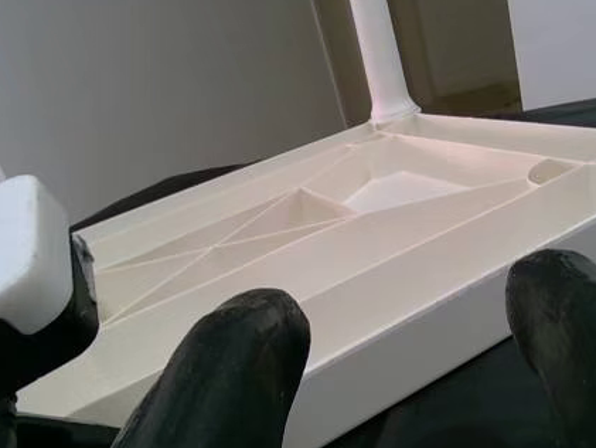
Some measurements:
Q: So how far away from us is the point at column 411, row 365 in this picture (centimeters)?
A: Roughly 19.6 cm.
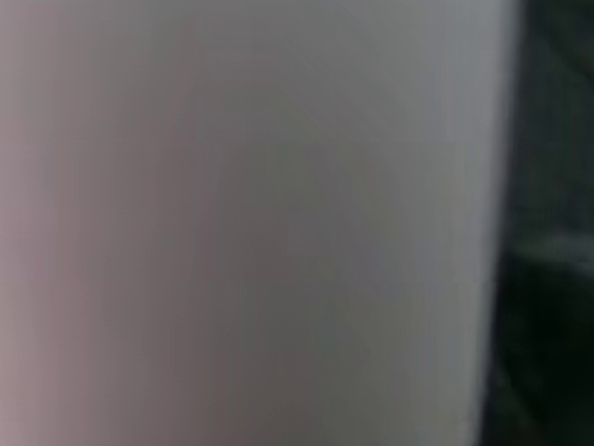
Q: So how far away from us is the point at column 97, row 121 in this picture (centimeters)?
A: Roughly 5.1 cm.
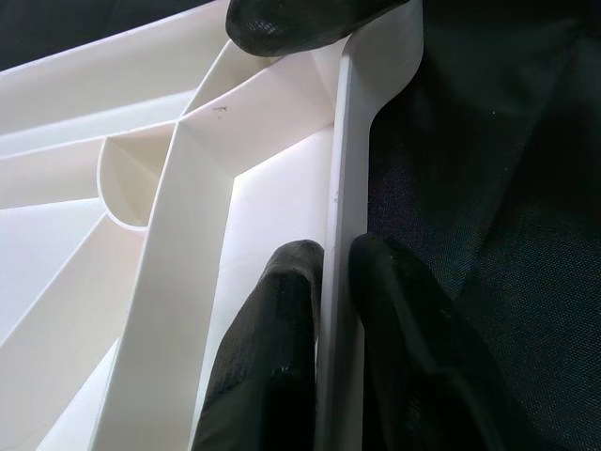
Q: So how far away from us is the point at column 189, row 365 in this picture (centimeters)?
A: Roughly 12.0 cm.
